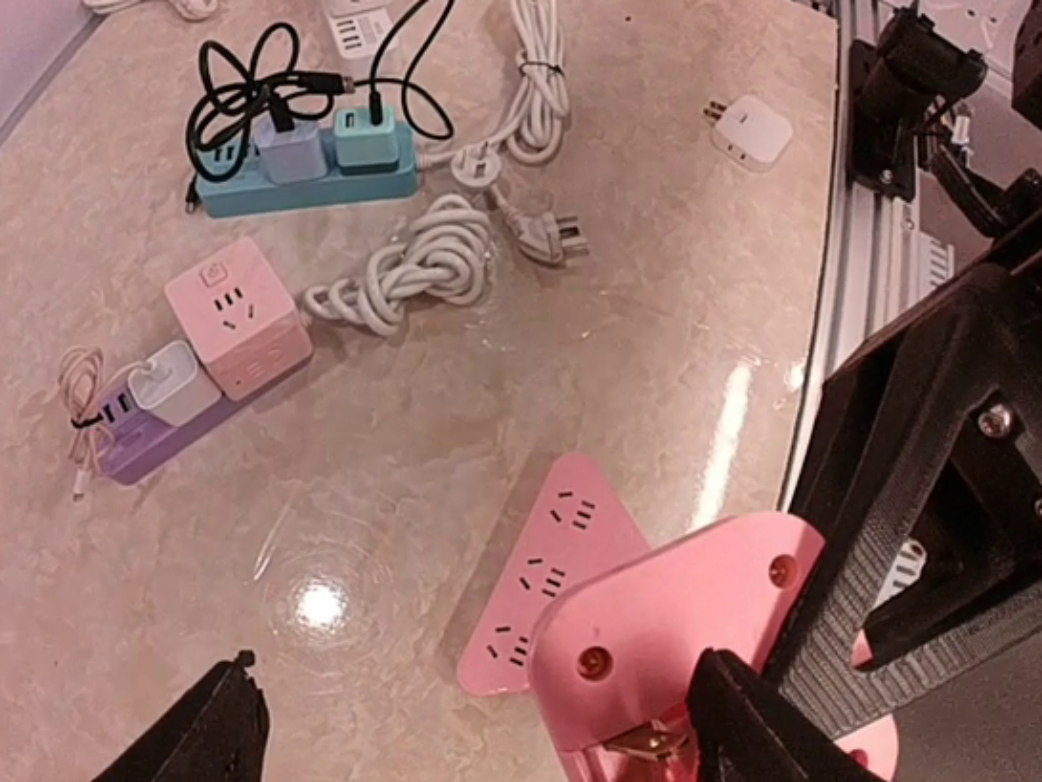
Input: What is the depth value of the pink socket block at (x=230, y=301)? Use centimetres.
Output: 34.9 cm
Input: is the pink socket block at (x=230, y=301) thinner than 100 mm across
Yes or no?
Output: yes
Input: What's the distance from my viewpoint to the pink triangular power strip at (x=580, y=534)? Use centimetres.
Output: 36.4 cm
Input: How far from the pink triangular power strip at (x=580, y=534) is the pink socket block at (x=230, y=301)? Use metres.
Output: 0.230 m
